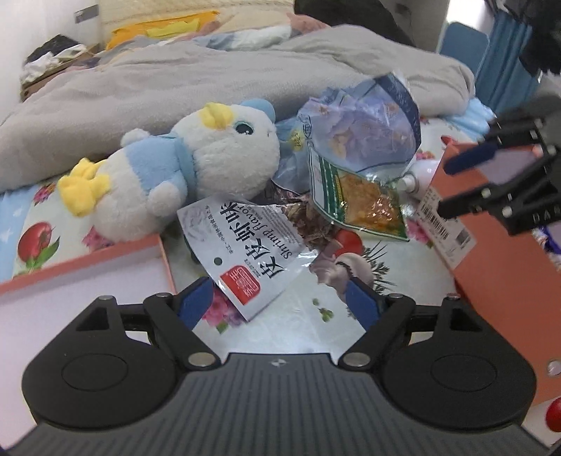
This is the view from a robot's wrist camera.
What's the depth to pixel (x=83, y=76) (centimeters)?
35.7 centimeters.

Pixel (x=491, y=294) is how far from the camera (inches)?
8.0 inches.

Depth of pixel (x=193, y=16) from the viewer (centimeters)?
111.3 centimeters.

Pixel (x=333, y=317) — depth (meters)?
0.226 meters.

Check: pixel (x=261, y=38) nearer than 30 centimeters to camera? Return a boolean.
False

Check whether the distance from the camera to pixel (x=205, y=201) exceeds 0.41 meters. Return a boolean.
False

